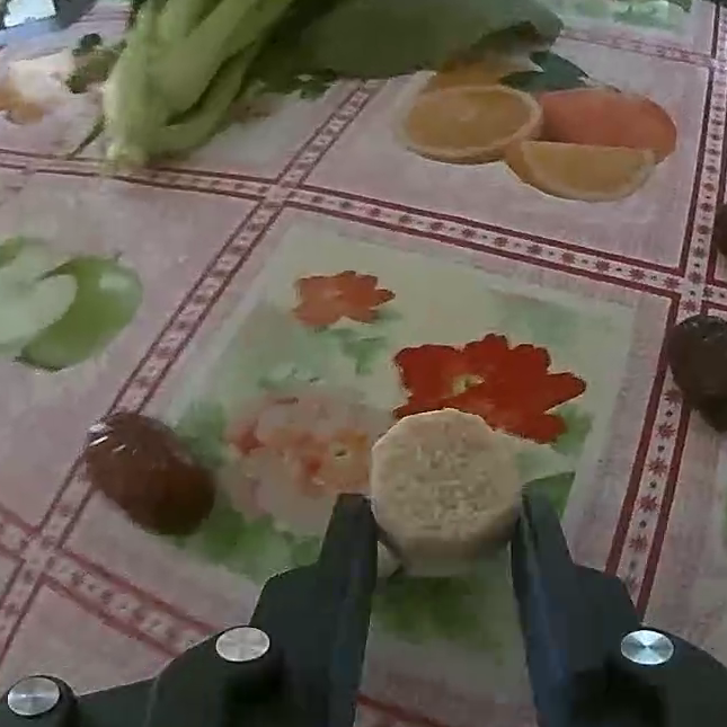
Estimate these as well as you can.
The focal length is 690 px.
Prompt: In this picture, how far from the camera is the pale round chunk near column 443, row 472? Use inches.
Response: about 4.2in

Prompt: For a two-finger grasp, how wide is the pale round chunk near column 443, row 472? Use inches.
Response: about 0.9in

